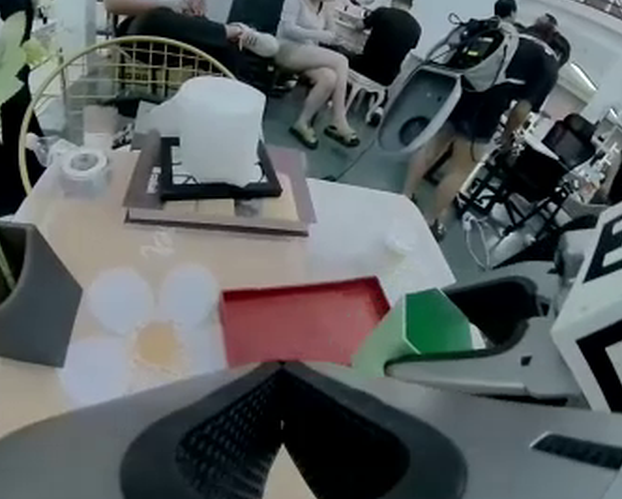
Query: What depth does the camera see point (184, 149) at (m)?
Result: around 0.285 meters
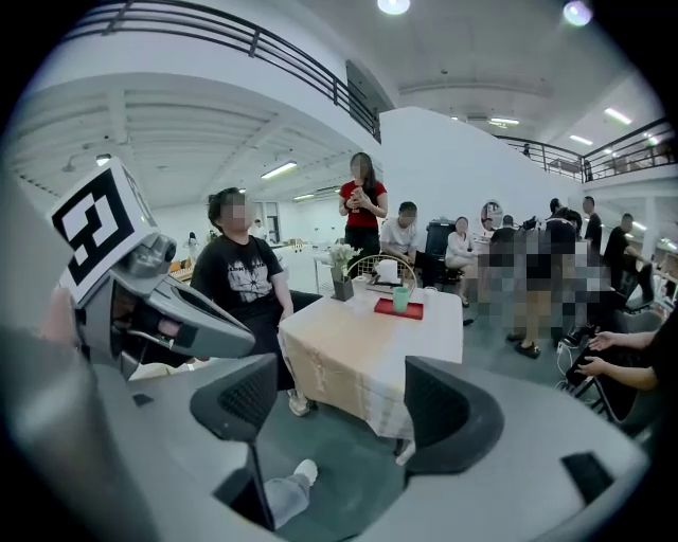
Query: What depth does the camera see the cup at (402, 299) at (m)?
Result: around 0.586 meters
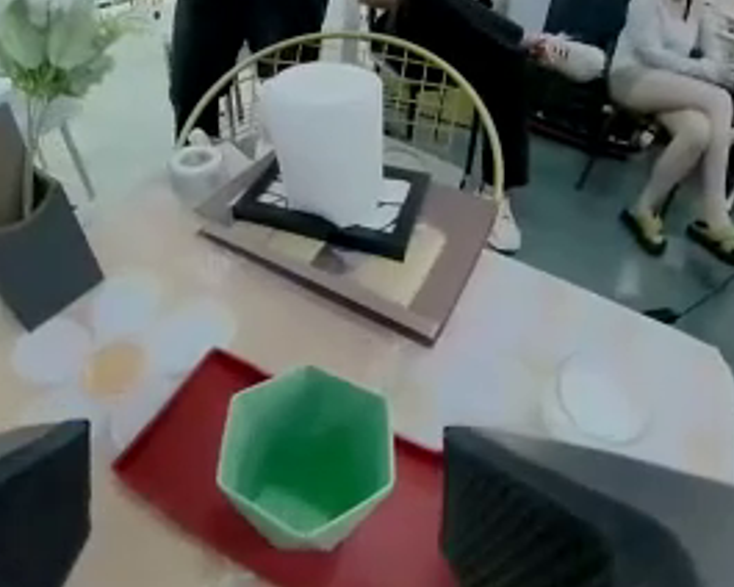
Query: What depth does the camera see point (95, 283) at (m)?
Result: around 0.307 meters
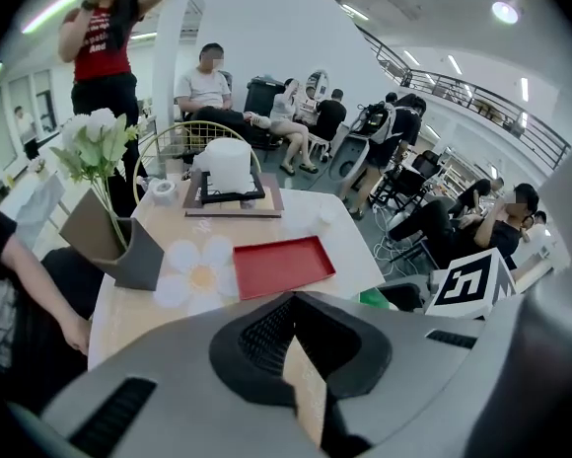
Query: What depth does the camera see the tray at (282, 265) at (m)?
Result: around 0.296 meters
